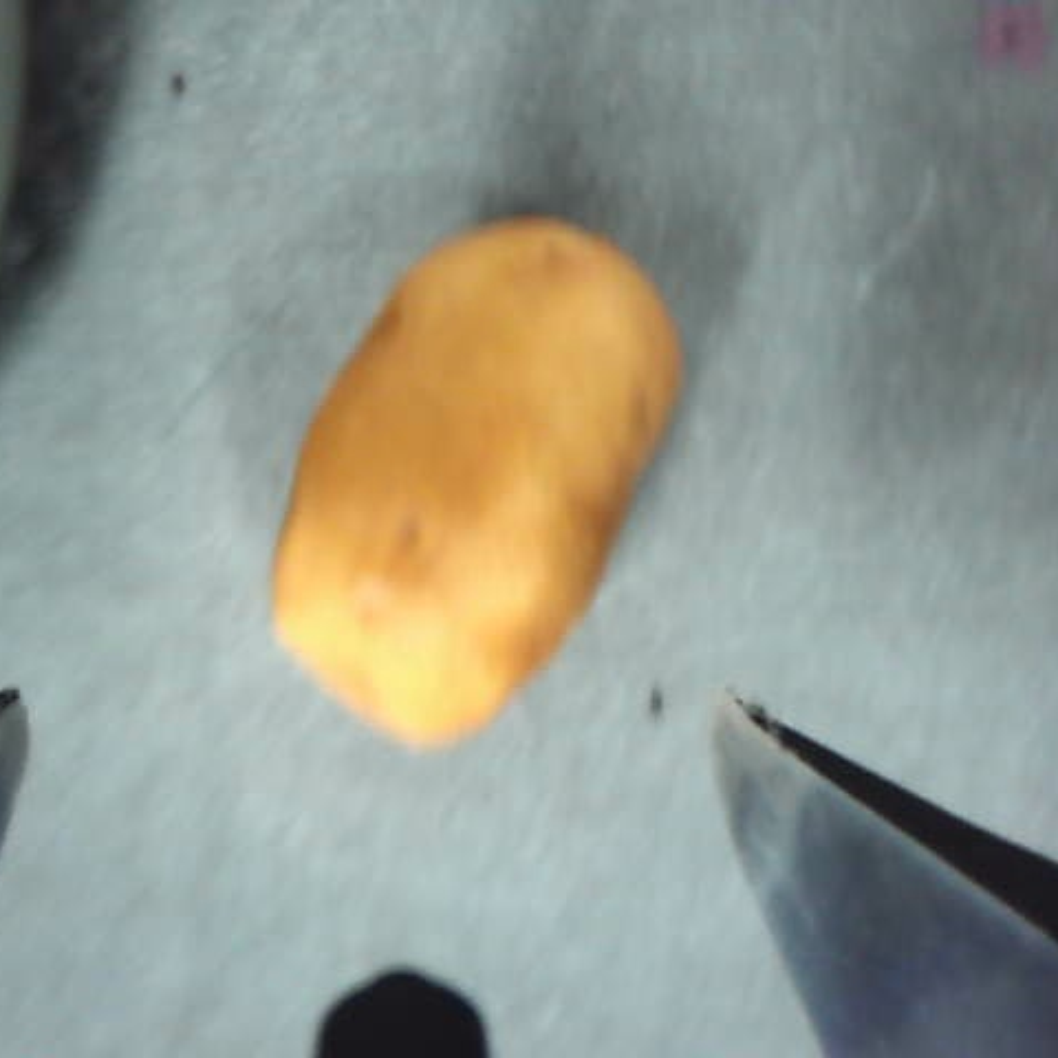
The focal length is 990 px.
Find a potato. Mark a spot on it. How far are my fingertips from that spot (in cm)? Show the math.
Where the fingertips would meet: pixel (389, 717), depth ≈ 13.4 cm
Potato: pixel (483, 439), depth ≈ 16.0 cm
Forward = object depth - fingertip depth = 16.0 - 13.4 = 2.6 cm
Right of the fingertips ≈ 1.5 cm
Down from the fingertips ≈ -4.0 cm
Straight-line distance = sqrt(forward^2 + right^2 + down^2) = sqrt(2.6^2 + 1.5^2 + (-4.0)^2) = 5.0 cm
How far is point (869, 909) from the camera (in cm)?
10.1
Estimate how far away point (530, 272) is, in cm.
16.3
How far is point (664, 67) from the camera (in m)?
0.19
